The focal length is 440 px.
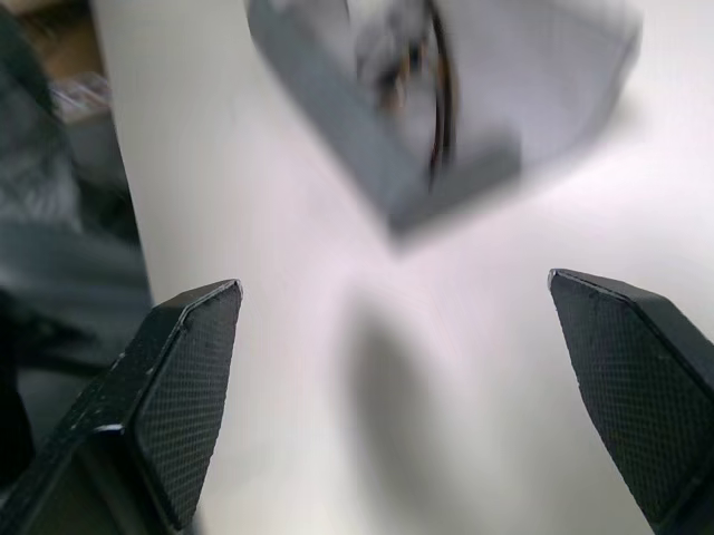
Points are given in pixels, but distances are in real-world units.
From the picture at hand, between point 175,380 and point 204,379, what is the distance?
0.011 metres

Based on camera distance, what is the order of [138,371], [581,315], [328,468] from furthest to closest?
1. [328,468]
2. [581,315]
3. [138,371]

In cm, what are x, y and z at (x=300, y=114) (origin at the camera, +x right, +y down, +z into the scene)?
(-2.6, -7.5, 21.9)

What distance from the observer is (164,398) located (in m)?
0.062

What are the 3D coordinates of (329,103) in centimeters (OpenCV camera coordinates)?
(-1.0, -6.6, 17.9)

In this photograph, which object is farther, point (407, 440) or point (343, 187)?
point (343, 187)

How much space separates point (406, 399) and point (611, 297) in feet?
0.255

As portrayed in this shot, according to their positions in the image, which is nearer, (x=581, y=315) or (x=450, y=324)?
(x=581, y=315)

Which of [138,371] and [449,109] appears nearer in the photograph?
[138,371]

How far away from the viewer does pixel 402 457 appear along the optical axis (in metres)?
0.132

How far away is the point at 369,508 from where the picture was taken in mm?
126

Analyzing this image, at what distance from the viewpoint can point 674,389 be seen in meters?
0.062

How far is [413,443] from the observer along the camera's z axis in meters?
0.133

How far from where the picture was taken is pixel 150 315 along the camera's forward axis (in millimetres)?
72

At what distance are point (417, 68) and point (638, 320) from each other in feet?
0.589

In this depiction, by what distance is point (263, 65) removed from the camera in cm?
24.1

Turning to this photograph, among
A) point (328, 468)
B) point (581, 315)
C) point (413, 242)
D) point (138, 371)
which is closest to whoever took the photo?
point (138, 371)

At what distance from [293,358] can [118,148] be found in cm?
15.8

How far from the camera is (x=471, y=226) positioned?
171 mm

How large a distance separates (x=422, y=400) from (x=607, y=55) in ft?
0.476

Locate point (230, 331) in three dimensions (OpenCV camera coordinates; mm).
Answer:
(-26, 14, 93)

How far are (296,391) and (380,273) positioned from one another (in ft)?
0.172

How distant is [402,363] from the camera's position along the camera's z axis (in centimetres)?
14.6
